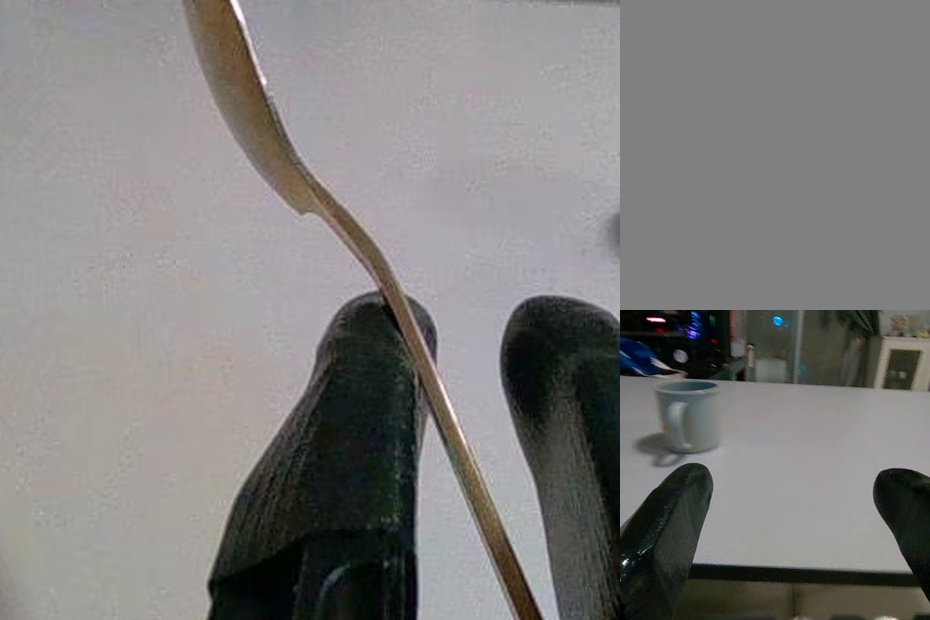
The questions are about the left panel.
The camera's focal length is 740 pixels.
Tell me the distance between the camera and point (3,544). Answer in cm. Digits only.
19.5
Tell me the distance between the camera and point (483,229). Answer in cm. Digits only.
32.4
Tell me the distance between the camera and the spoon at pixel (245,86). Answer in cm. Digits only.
10.6
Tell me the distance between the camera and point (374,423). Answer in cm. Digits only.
7.2
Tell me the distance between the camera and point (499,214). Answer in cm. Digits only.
33.4
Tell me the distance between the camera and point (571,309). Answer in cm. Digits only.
9.1
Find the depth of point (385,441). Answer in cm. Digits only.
7.0
